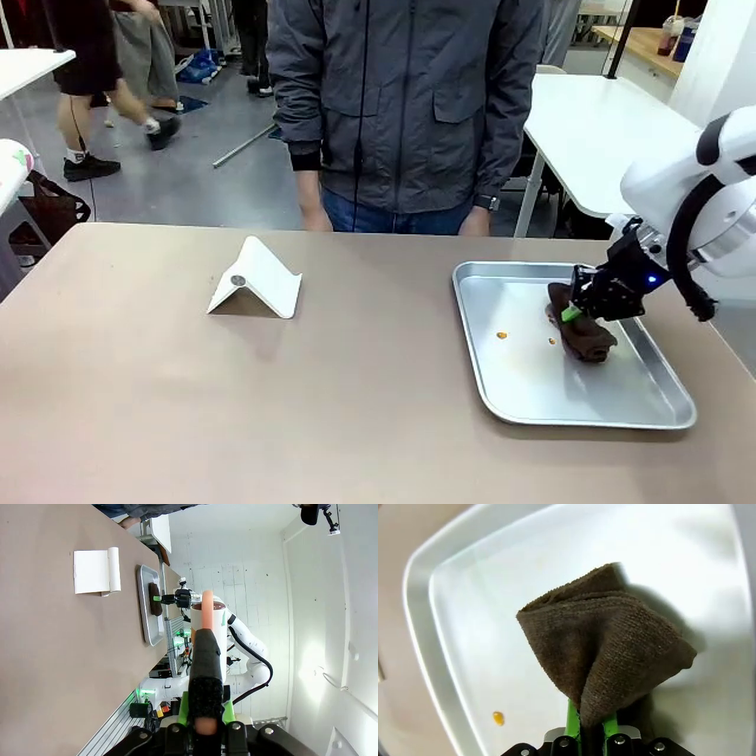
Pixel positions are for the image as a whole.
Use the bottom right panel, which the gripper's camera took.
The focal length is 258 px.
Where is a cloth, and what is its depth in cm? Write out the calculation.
Location: (603, 645)
Endpoints: (566, 696), (690, 645)
Size in the image = sqrt((690 - 566)^2 + (696 - 645)^2) = 134 px
Physical size: about 6.5 cm
Depth = focal length * physical size / size in the image = 258 * 6.5 / 134 = 12.5 cm
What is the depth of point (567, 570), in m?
0.157
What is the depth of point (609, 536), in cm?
13.9
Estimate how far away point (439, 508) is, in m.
0.200
